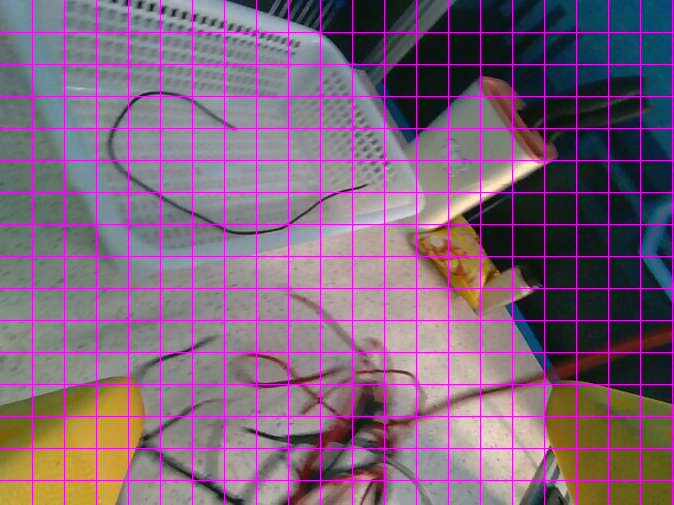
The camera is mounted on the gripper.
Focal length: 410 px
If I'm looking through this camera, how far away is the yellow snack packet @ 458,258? 0.588 m
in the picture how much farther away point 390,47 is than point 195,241 0.410 m
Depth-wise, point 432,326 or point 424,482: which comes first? point 424,482
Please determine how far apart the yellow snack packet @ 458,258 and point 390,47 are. 0.453 m
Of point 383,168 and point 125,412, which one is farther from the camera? point 383,168
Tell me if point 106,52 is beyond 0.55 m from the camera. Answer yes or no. no
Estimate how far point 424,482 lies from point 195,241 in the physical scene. 0.328 m
